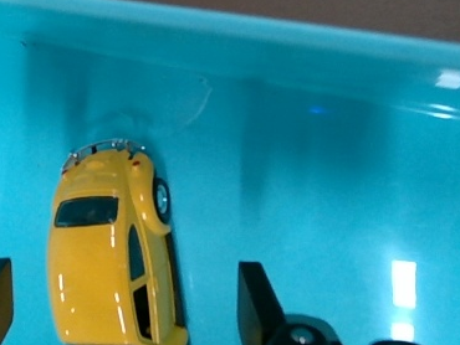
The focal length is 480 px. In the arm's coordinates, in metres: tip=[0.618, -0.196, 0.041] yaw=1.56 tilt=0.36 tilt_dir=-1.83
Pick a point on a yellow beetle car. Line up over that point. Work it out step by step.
Yellow beetle car: pixel (111, 257)
Where the gripper would land: (153, 255)
Offset right in the picture: about -0.012 m
Offset up in the picture: about 0.002 m
Picture right, in the arm's axes = (cos(yaw), sin(yaw)) = (cos(1.56), sin(1.56)) = (0.011, 1.000)
Picture up, in the arm's axes = (-sin(yaw), cos(yaw)) = (-1.000, 0.011)
Move = offset right * picture right + offset up * picture up = -0.012 * (0.011, 1.000) + 0.002 * (-1.000, 0.011) = (-0.002, -0.012) m
Target = tip + move = (0.618, -0.196) + (-0.002, -0.012) = (0.616, -0.208) m
Length of the move = sqrt((-0.002)^2 + (-0.012)^2) = 0.012 m
Lined up before moving (within 0.02 m)? 0.012 < 0.02, so yes
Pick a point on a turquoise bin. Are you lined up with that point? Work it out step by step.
Turquoise bin: pixel (373, 165)
Where the gripper would land: (153, 255)
Offset right in the picture: about 0.081 m
Offset up in the picture: about 0.035 m
Picture right, in the arm's axes = (cos(yaw), sin(yaw)) = (cos(1.56), sin(1.56)) = (0.011, 1.000)
Picture up, in the arm's axes = (-sin(yaw), cos(yaw)) = (-1.000, 0.011)
Move = offset right * picture right + offset up * picture up = 0.081 * (0.011, 1.000) + 0.035 * (-1.000, 0.011) = (-0.034, 0.081) m
Target = tip + move = (0.618, -0.196) + (-0.034, 0.081) = (0.584, -0.115) m
Length of the move = sqrt((-0.034)^2 + 0.081^2) = 0.088 m
Lined up (within 0.02 m)? 0.088 >= 0.02, so no
